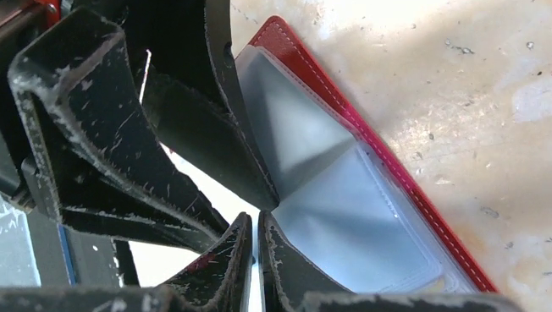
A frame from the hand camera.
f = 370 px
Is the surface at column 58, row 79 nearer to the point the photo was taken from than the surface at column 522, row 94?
Yes.

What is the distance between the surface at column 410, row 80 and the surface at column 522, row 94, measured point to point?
4 cm.

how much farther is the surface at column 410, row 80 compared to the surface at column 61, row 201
3 cm.

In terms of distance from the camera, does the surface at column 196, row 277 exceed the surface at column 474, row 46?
No.

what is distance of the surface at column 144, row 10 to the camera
11 cm.

